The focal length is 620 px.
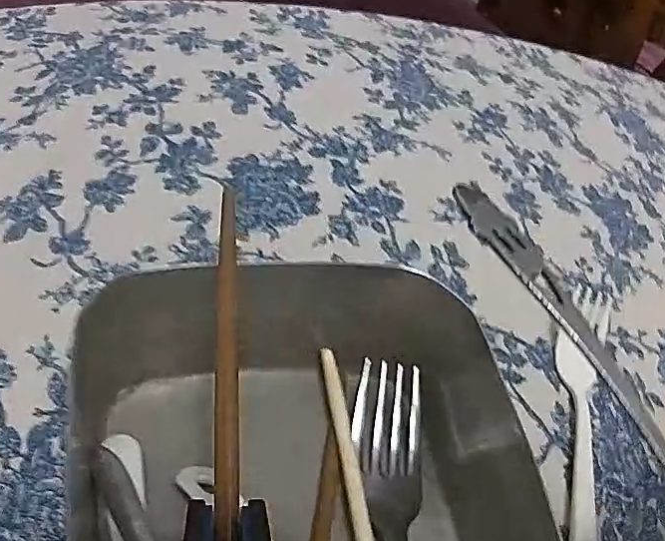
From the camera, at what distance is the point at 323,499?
0.189 m

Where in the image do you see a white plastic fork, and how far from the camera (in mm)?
[578, 427], 235 mm

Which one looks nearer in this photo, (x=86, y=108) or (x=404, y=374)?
(x=404, y=374)

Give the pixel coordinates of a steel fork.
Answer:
[389, 437]

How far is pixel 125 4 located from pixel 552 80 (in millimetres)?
380

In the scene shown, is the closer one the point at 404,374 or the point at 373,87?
the point at 404,374

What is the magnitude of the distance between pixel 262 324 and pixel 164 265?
0.233 feet

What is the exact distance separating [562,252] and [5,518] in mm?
298

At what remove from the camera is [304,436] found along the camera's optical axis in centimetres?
20.6

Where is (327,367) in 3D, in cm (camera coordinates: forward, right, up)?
(21.9, -0.2, -3.5)

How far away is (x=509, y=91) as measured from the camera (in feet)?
1.563

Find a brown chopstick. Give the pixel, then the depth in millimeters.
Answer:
(226, 327), 152 millimeters

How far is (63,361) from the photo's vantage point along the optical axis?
0.680 ft

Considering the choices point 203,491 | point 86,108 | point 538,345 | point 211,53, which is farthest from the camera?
point 211,53

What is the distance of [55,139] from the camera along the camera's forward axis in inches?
12.01

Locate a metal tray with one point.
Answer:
(513, 447)

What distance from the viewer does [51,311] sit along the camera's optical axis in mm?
223

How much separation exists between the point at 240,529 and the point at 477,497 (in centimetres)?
10.4

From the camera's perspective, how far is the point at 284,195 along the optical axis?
1.000ft

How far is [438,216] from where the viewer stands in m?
0.321

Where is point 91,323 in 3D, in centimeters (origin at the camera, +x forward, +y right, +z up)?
(16.2, -6.7, -1.4)
